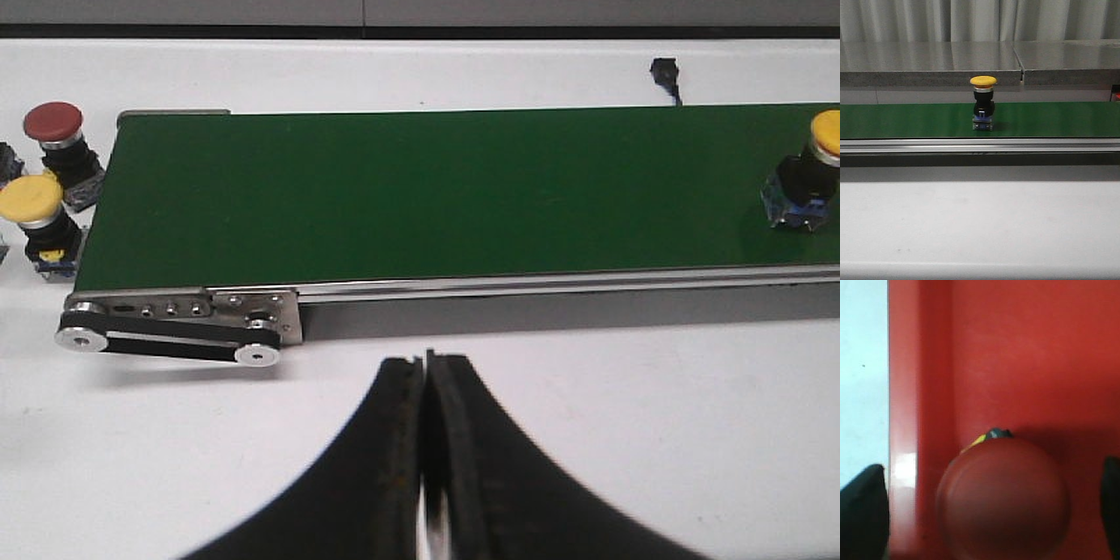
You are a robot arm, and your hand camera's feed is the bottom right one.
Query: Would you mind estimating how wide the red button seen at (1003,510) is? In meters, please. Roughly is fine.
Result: about 0.04 metres
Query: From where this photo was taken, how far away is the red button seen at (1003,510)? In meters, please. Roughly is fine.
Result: about 0.11 metres
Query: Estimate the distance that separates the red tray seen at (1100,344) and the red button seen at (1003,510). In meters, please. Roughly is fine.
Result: about 0.11 metres
